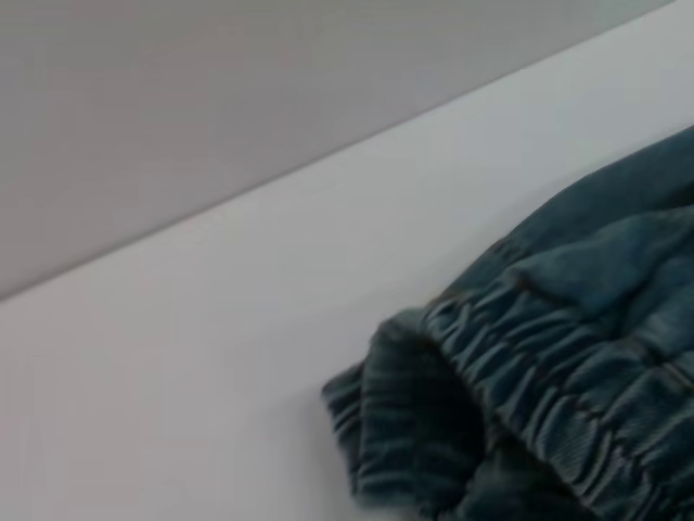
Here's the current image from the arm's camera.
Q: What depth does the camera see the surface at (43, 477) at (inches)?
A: Maybe 10.9 in.
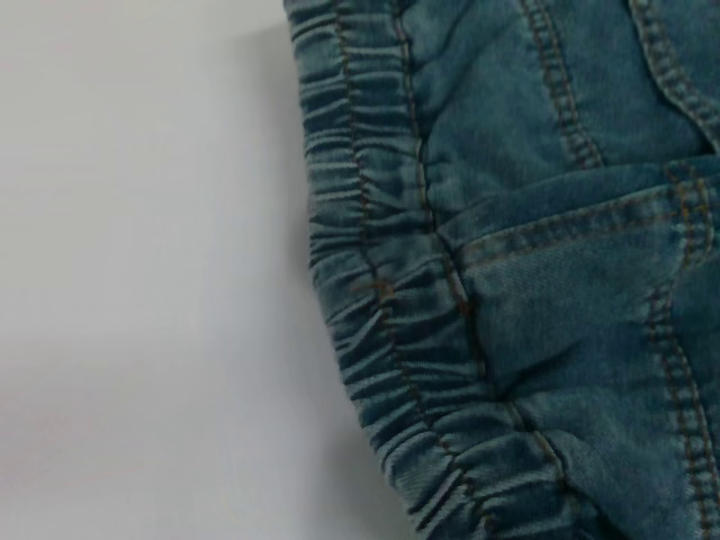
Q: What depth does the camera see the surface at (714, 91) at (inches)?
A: Maybe 10.1 in.
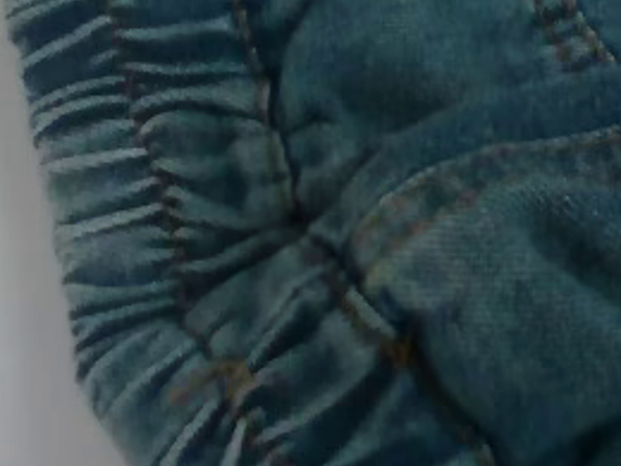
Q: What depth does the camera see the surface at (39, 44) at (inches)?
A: Maybe 10.4 in.
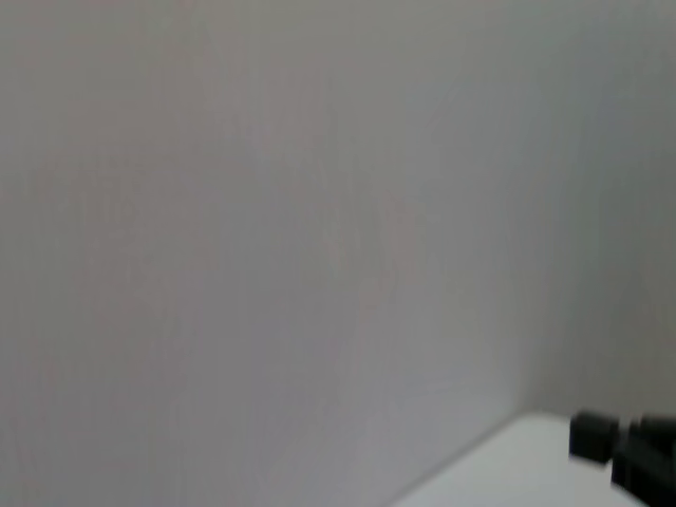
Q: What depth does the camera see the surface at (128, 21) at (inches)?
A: Maybe 13.6 in.
